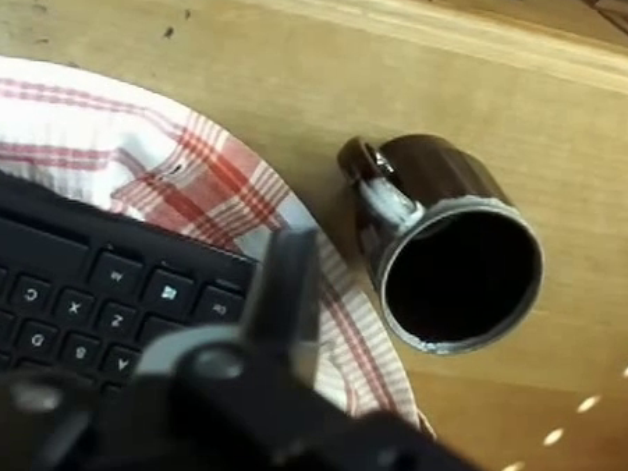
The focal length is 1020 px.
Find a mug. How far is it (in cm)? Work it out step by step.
Location: (460, 289)
Endpoints: (411, 136), (484, 346)
Size in the image = sqrt((484 - 411)^2 + (346 - 136)^2) = 222 px
Physical size ≈ 10.2 cm
Depth = focal length * physical size / size in the image = 1020 * 10.2 / 222 = 46.9 cm
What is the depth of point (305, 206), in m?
0.495
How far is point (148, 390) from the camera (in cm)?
11.7
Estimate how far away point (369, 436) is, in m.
0.094
